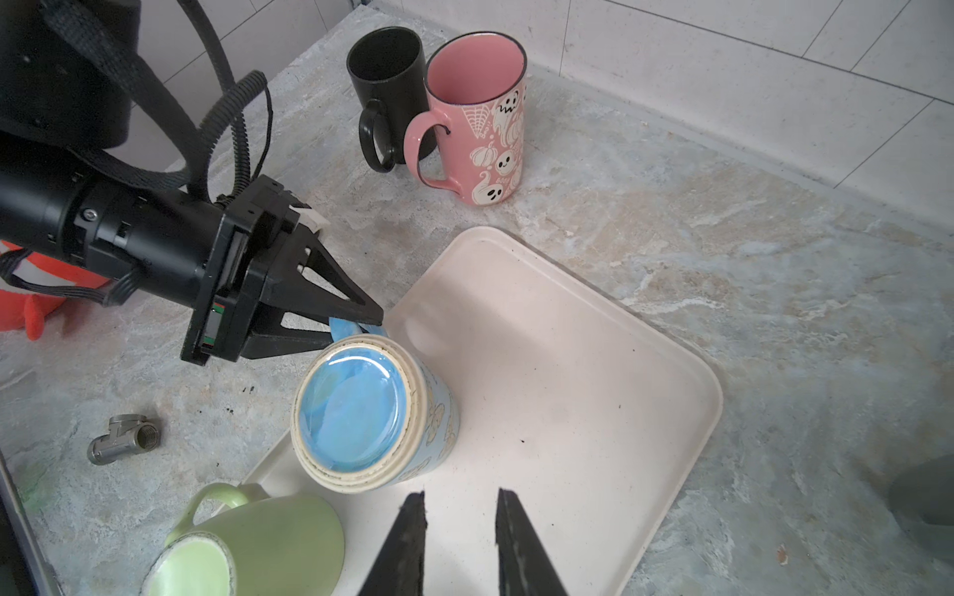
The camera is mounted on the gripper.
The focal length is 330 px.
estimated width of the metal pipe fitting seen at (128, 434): 1.4 inches
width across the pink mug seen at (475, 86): 3.7 inches
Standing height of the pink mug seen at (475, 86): 4.6 inches
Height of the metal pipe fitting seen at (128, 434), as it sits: 1.0 inches
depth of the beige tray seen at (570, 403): 11.2 inches
